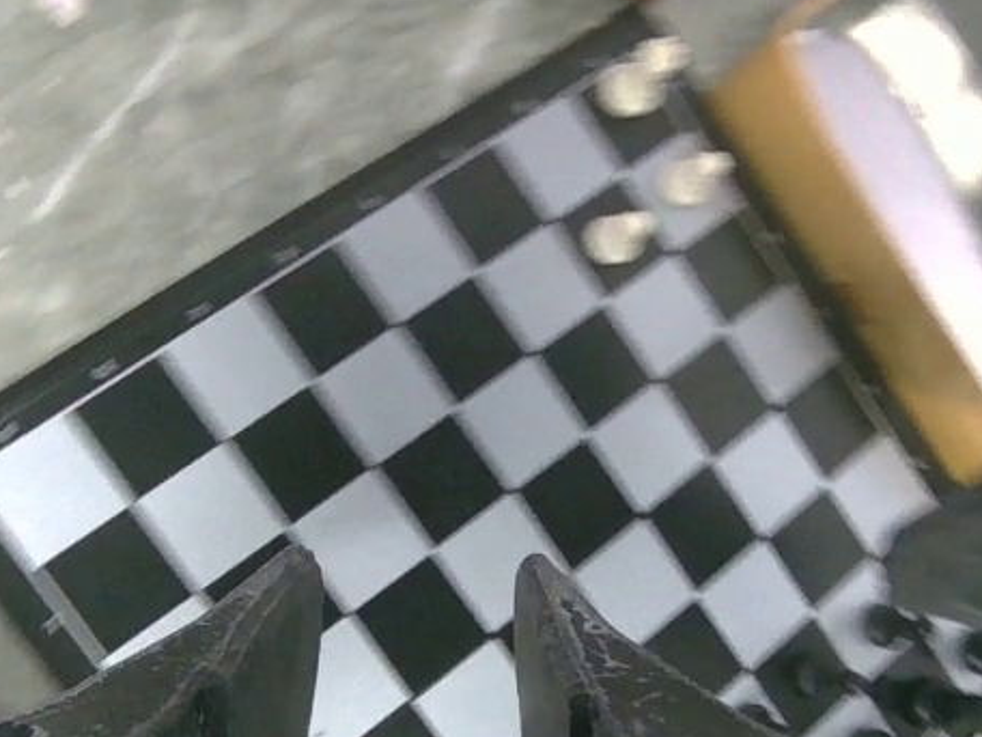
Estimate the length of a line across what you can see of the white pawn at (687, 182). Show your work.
Real size: about 2.3 cm
Edges: (669, 202), (719, 151)
Size in the image = sqrt((719 - 669)^2 + (202 - 151)^2) = 71 px
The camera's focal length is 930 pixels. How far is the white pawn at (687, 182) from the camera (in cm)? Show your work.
Distance = focal length * real size / size in the image = 930 * 2.3 / 71 = 30.1 cm
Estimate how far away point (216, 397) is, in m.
0.274
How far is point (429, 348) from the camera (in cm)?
29.1
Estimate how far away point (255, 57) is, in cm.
30.1
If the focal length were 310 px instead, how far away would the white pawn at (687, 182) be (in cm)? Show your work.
Distance = focal length * real size / size in the image = 310 * 2.3 / 71 = 10.0 cm
